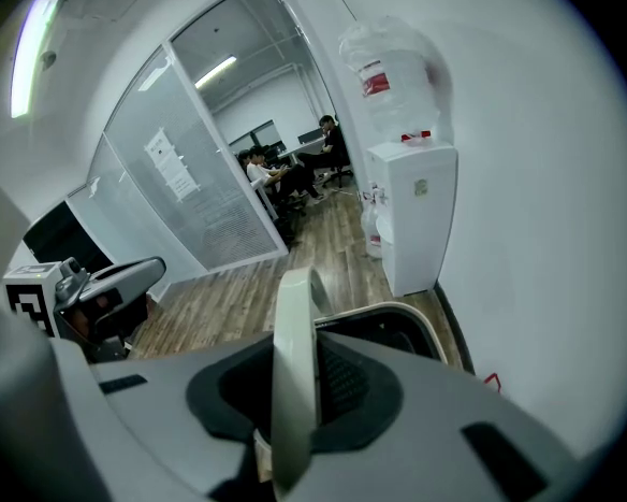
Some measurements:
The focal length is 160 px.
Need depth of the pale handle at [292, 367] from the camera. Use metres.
approx. 0.083 metres
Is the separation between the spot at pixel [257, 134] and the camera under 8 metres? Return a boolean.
true
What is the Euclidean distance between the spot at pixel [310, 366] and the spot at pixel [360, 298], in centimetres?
approx. 106.6 centimetres
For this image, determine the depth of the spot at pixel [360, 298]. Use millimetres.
approx. 1066 millimetres
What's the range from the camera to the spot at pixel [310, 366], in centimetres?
approx. 8.3 centimetres
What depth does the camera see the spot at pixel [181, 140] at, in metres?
approx. 0.961 metres
